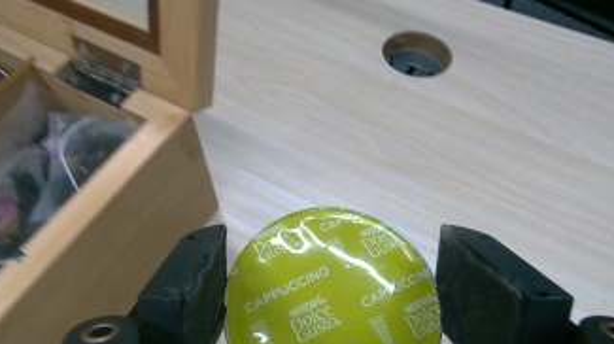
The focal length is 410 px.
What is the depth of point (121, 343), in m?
0.06
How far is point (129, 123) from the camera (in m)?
0.17
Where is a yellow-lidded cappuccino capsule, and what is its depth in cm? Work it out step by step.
Pixel: (333, 316)
Edge pixels: (227, 317), (439, 317)
Size in pixels = 439 - 227 = 212 px
Actual size ≈ 4.5 cm
Depth = focal length · actual size / size in pixels = 410 · 4.5 / 212 = 8.7 cm
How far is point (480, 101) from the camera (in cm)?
27.4
